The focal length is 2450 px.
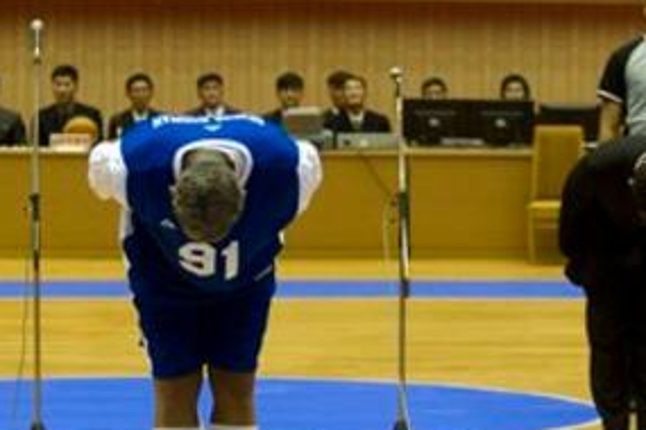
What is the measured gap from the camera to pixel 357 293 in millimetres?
17589

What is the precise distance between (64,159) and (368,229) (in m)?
2.62

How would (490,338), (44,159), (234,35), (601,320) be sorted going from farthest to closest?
(234,35), (44,159), (490,338), (601,320)

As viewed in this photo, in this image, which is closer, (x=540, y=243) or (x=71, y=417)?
(x=71, y=417)

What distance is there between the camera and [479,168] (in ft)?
67.3

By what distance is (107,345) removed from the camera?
45.8ft

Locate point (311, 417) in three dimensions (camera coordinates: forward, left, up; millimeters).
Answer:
(11134, 52, -919)

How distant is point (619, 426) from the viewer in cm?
999

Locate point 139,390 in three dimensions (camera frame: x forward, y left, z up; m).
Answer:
(12.07, 0.90, -0.87)

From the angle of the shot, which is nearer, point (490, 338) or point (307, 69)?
point (490, 338)

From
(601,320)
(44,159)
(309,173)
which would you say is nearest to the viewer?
(309,173)

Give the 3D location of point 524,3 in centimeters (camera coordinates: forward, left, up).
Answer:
(2475, -203, 214)

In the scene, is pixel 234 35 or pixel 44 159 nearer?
pixel 44 159

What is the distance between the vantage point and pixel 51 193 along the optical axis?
65.6 ft

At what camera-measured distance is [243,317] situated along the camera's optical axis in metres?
6.75

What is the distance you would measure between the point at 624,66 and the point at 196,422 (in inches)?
180

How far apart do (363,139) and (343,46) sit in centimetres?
496

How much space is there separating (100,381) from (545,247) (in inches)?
333

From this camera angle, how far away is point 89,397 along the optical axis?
11786mm

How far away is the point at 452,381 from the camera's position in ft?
41.1

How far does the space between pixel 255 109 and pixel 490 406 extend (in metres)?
13.8

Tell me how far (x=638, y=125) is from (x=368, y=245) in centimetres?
966

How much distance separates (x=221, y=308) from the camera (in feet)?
22.1
